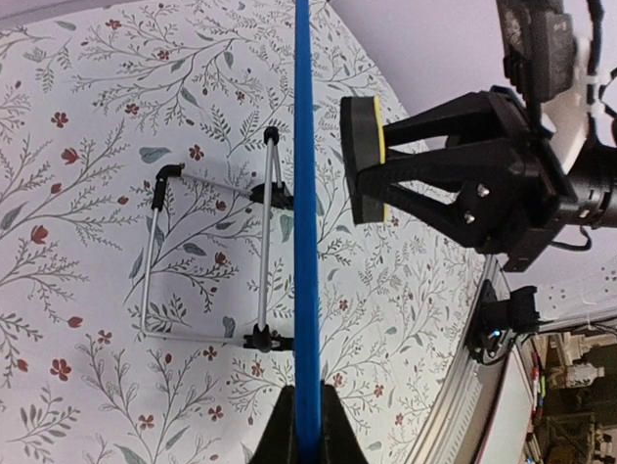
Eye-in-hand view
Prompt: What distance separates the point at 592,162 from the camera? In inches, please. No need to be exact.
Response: Around 6in.

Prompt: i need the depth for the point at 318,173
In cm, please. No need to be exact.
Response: The point at 318,173 sits about 42cm away.

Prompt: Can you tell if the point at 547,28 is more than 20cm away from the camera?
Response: no

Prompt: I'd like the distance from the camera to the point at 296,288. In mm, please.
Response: I'd estimate 78mm.

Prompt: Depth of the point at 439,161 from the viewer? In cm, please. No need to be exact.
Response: It's roughly 15cm from the lens.

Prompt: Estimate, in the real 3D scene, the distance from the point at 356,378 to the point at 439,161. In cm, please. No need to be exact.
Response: I'd say 30cm.

